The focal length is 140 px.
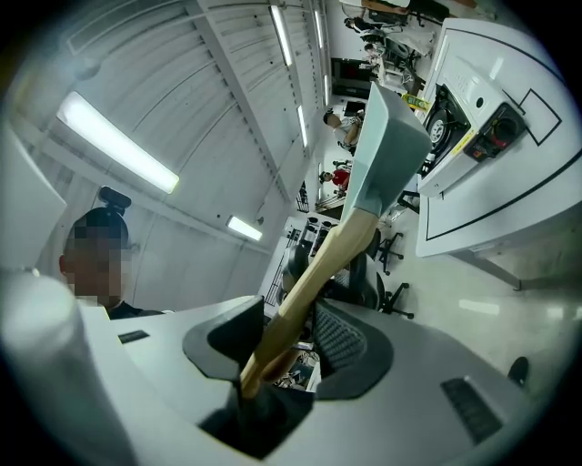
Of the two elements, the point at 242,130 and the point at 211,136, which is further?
the point at 242,130

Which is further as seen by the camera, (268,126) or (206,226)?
(268,126)

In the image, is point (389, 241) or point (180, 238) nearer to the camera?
point (180, 238)

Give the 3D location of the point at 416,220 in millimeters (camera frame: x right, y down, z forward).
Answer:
(1752, -148, 1530)

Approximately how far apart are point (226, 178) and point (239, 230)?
93.5 centimetres

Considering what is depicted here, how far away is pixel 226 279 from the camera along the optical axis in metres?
2.924

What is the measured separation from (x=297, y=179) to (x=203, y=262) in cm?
361.6

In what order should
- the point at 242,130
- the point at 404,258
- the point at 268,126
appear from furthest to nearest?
1. the point at 268,126
2. the point at 242,130
3. the point at 404,258

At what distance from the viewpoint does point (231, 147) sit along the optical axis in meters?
1.987

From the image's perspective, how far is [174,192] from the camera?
1396 millimetres

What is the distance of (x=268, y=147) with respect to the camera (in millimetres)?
2576

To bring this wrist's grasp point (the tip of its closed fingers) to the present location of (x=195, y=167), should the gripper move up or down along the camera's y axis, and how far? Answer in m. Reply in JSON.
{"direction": "up", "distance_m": 0.915}

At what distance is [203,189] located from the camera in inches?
70.85

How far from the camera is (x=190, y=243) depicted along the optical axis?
6.020 feet

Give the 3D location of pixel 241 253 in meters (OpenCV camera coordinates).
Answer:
(-1.206, 0.543, 3.225)

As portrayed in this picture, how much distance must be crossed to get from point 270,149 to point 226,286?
10.737 ft

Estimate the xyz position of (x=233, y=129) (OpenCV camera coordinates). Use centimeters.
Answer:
(-94.2, -166.3, 185.4)

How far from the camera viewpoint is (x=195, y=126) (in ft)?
4.289

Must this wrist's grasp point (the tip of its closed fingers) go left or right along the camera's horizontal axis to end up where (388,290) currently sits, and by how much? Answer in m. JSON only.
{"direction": "right", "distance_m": 1.394}

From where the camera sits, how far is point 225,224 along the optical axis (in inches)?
96.50

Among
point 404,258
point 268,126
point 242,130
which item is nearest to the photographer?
point 404,258

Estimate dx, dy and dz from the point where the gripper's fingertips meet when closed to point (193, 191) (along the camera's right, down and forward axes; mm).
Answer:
(-1362, -610, 1548)

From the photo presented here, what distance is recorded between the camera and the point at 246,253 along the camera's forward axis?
11.324 ft

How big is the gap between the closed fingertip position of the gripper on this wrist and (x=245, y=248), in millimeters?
3445

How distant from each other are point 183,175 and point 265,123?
6.499ft

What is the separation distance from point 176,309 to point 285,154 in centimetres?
427.2

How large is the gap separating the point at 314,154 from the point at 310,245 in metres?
3.025
